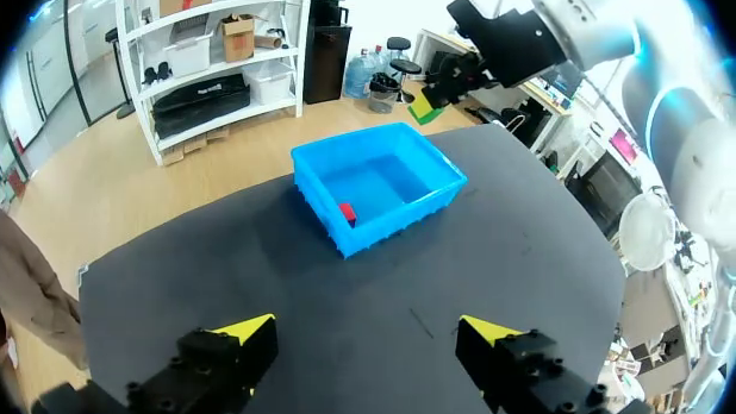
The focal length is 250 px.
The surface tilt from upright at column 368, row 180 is 87 deg.
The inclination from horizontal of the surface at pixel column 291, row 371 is 0 deg.
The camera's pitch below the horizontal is 49 deg.
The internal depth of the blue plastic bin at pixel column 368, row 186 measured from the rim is 2.7 inches.
